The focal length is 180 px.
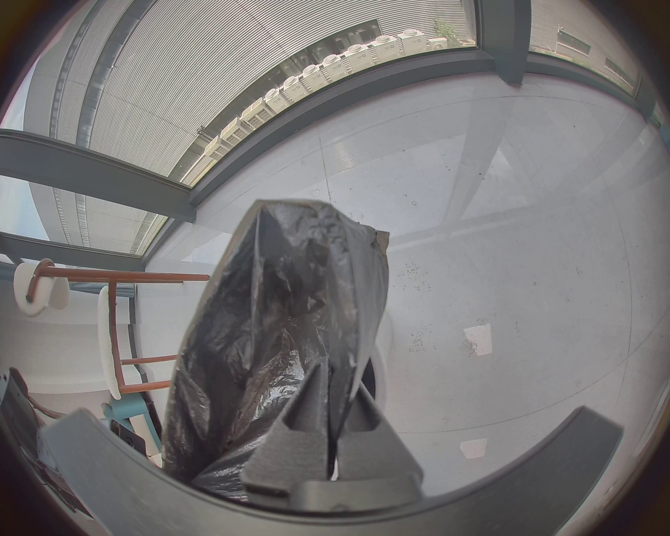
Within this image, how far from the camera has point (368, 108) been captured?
42.1cm

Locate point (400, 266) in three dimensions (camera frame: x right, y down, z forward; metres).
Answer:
(0.139, -0.005, 0.367)

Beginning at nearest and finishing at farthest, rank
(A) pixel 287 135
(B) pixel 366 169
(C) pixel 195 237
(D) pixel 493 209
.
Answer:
(D) pixel 493 209 < (B) pixel 366 169 < (A) pixel 287 135 < (C) pixel 195 237

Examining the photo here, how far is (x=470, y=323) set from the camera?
297 millimetres

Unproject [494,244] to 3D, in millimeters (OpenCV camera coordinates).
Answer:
(319, -48, 284)

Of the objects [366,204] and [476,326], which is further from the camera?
[366,204]

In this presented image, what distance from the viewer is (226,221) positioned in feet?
2.134

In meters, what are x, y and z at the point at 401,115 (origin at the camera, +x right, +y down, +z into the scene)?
(0.182, -0.412, 0.378)

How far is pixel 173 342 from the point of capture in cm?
86.7

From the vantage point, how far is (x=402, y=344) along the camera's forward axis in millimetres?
352

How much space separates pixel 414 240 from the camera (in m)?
0.358

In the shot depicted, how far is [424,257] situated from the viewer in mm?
347

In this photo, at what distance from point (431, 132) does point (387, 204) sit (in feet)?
0.743

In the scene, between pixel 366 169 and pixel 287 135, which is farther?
pixel 287 135

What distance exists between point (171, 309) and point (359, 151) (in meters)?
1.322

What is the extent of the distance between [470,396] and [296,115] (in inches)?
35.27

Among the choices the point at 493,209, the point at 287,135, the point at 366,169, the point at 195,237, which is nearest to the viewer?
the point at 493,209

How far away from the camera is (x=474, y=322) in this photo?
293mm

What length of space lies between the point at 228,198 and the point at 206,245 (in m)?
0.235

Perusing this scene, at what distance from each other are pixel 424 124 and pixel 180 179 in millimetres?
1052

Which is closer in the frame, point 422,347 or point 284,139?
point 422,347

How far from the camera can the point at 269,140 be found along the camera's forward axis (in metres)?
0.544

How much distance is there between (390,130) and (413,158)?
0.113 m
